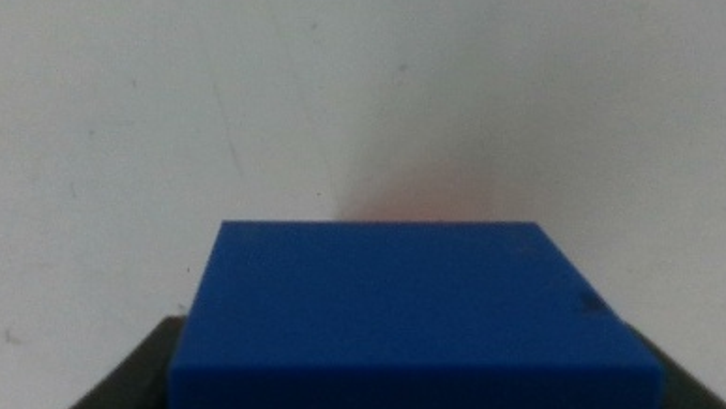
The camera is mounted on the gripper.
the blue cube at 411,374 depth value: 10.7 cm
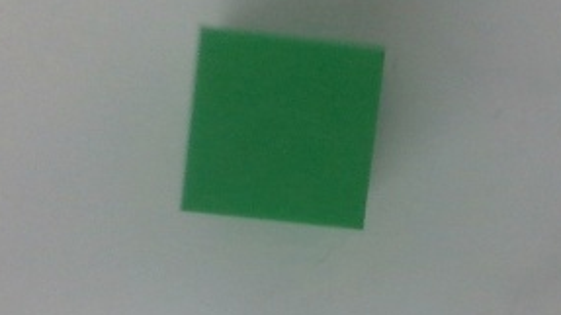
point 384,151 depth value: 28.2 cm
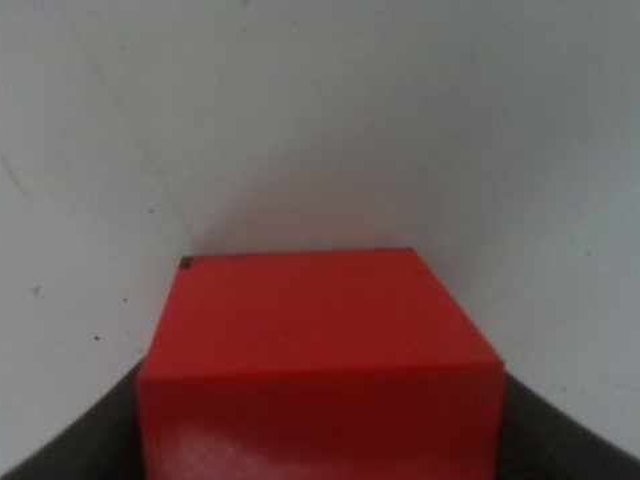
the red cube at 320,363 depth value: 9.1 cm
